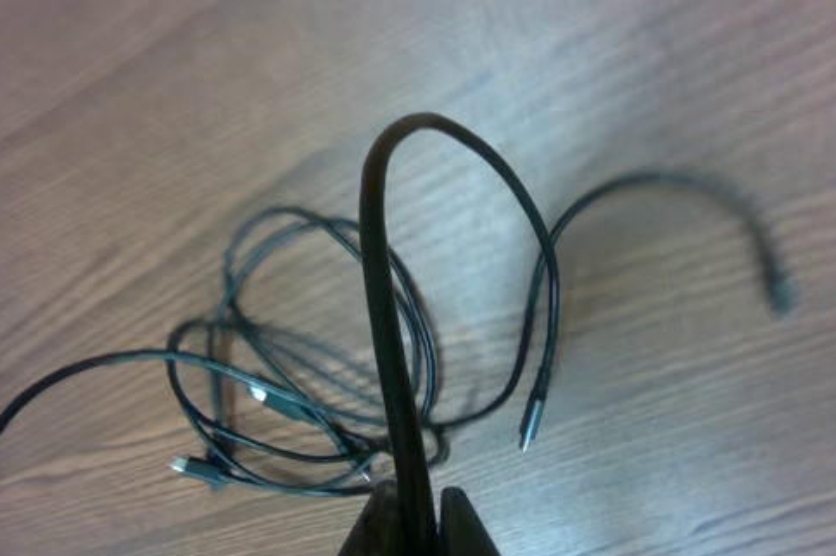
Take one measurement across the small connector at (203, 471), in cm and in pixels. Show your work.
True span ≈ 4.0 cm
Endpoints: (175, 458), (226, 482)
Span in the image = √((226 − 175)² + (482 − 458)²) = 56 px
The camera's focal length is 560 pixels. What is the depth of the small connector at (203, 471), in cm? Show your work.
Distance = focal length × true span ÷ span in the image = 560 × 4.0 ÷ 56 = 40.0 cm
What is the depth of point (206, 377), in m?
0.368
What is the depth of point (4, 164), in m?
0.364
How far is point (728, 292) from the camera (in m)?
0.297
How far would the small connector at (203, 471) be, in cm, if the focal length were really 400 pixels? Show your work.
Distance = focal length × true span ÷ span in the image = 400 × 4.0 ÷ 56 = 28.6 cm
